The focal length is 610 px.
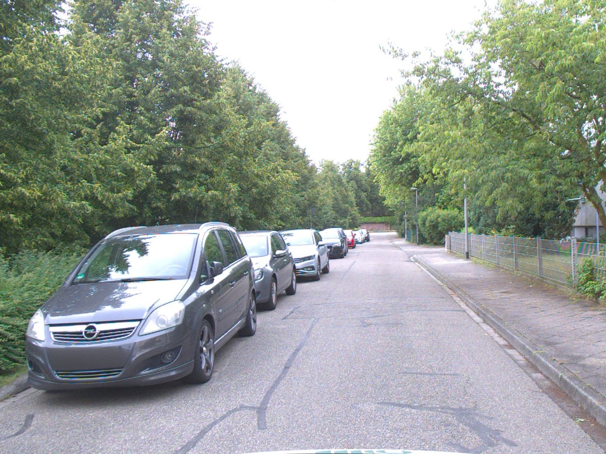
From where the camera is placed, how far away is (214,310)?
6.51 m

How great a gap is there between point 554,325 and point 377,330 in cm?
248

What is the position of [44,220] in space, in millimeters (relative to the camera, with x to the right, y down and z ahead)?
(-4896, -124, 11852)

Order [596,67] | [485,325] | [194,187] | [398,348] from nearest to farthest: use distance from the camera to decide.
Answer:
[398,348]
[485,325]
[596,67]
[194,187]

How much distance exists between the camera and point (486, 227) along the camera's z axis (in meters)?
23.9

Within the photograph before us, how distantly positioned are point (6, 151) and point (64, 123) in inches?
52.0

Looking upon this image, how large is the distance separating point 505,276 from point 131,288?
11762mm

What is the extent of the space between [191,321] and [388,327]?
390cm

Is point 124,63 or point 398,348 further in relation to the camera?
point 124,63

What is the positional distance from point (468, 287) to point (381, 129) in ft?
145

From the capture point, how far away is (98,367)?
18.0 ft

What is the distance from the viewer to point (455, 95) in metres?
15.4

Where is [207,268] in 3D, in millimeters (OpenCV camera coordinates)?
(-1077, 447, 6973)

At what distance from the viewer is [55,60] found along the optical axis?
398 inches

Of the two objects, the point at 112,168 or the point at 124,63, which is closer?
the point at 124,63

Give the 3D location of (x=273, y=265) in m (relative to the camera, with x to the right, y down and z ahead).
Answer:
(-0.57, 0.71, 11.84)

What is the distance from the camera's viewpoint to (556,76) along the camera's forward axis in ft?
35.9

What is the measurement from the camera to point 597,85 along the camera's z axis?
10.9 m

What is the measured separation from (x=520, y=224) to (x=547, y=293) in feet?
35.4

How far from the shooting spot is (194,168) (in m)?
18.8

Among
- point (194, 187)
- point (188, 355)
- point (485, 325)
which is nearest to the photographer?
point (188, 355)

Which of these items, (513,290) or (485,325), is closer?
(485,325)

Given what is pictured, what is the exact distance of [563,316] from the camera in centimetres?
895
